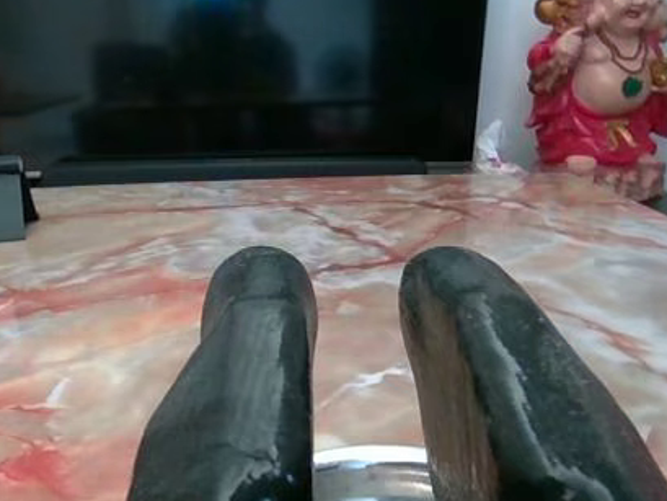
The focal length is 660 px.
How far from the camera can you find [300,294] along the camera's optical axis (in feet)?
0.292

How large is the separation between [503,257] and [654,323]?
0.487ft

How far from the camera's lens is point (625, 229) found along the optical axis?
0.662 meters

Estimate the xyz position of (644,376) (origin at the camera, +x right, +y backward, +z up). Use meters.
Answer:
(0.175, -0.381, -0.071)

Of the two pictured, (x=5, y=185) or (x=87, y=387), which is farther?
(x=5, y=185)

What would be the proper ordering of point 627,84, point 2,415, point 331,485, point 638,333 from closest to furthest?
point 331,485 < point 2,415 < point 638,333 < point 627,84

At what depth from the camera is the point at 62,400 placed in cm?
34.4

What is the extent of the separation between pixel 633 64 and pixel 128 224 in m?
1.093

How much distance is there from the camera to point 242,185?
2.763ft

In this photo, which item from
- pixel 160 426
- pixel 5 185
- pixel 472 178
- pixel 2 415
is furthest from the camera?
pixel 472 178

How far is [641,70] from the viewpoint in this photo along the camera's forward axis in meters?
1.351

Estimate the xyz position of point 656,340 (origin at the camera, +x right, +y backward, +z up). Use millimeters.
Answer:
(202, -427, -57)

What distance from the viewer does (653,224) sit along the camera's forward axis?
675 millimetres

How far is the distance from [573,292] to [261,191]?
424mm

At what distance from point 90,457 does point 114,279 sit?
239 millimetres

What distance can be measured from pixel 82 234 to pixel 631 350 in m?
0.494

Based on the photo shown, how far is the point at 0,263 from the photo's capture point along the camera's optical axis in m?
0.558

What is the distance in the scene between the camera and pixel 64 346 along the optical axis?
40.5cm

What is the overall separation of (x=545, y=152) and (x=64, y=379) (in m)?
1.251

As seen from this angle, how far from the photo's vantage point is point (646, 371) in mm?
387

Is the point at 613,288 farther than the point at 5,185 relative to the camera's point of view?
No

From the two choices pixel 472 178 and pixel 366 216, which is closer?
pixel 366 216

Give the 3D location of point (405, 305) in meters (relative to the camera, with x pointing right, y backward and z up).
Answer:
(0.011, -0.104, -0.009)
